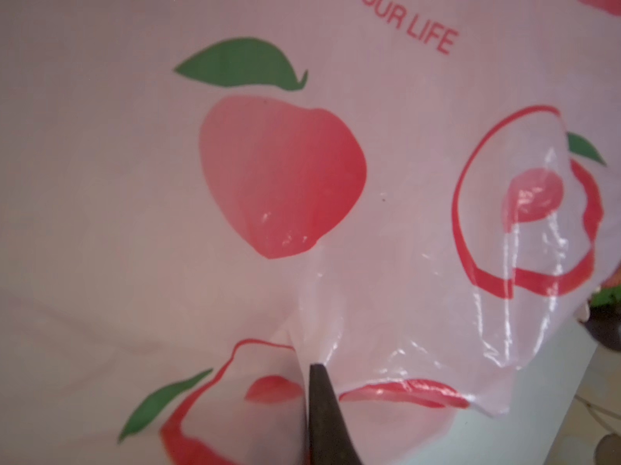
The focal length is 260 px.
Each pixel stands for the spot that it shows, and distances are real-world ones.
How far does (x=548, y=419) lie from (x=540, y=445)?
2.35 inches

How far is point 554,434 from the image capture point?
603mm

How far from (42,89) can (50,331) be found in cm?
11.1

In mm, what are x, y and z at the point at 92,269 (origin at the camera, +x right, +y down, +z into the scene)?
(-117, 19, 138)

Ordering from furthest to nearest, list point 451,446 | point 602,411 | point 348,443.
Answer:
point 602,411
point 451,446
point 348,443

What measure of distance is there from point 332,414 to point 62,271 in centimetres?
15.0

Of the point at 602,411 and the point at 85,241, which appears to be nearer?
the point at 85,241

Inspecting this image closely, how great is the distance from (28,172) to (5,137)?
1.5 cm

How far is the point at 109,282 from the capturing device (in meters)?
0.14

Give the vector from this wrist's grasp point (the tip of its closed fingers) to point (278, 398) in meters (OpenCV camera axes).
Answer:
(-0.018, 0.046, 0.069)

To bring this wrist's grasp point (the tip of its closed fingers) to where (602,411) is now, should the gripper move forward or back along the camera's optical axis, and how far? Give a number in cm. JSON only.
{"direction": "forward", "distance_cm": 48.7}

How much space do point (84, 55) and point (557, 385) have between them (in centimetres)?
84.8

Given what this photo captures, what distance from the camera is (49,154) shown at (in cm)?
12.0

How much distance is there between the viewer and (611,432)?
0.56m

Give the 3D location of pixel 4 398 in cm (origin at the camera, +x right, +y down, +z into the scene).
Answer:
(-15.7, 8.0, 13.1)

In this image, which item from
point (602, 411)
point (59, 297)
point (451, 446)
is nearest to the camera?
point (59, 297)

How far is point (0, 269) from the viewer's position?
12.0 centimetres

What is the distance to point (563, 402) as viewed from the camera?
23.33 inches

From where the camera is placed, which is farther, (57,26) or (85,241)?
(85,241)

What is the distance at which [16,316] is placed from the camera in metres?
0.13

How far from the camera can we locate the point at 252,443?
0.16 meters

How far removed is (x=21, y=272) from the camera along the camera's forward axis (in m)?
0.12

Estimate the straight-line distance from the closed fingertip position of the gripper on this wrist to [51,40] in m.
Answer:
0.17

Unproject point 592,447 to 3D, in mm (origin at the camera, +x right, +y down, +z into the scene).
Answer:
(620, 442, 576)

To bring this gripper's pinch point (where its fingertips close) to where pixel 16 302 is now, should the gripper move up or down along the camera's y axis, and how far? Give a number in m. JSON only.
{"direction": "up", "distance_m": 0.019}

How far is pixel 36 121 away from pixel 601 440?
39.38 inches

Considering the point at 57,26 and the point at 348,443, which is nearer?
the point at 348,443
